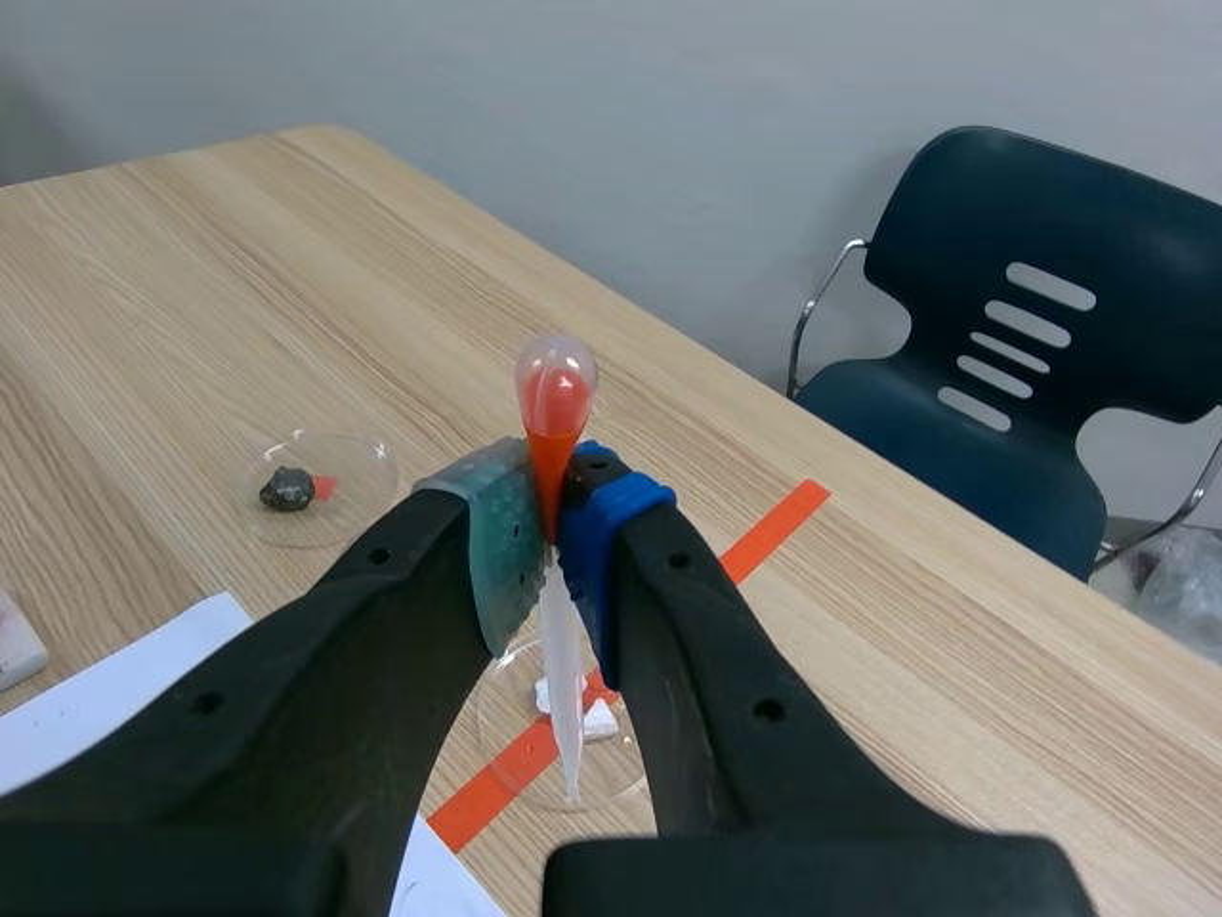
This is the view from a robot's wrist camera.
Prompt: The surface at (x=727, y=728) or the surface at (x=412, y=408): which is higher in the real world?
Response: the surface at (x=727, y=728)

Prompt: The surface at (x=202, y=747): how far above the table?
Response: 28.5 cm

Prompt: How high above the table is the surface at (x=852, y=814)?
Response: 29.3 cm

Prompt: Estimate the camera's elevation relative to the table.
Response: 34.6 cm

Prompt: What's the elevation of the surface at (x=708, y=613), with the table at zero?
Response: 28.2 cm

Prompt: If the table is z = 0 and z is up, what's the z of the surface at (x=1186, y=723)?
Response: 0.0 cm

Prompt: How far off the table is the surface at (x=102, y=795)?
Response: 28.6 cm

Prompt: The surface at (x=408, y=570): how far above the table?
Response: 27.5 cm

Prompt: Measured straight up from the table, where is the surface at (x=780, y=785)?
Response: 29.1 cm

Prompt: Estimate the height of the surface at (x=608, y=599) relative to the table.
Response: 26.0 cm

